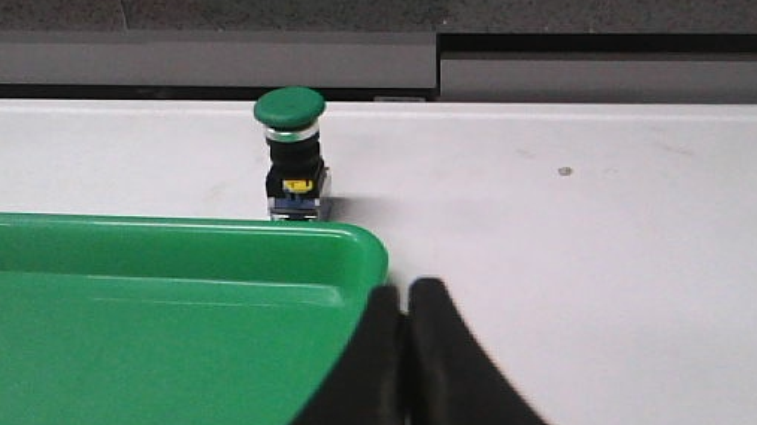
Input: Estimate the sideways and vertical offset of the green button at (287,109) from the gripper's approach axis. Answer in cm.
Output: Left 6.4 cm, down 5.1 cm
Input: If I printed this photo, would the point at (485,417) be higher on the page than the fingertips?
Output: No
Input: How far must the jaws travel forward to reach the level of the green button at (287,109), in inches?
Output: 10.6 in
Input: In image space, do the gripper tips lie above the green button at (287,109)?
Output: No
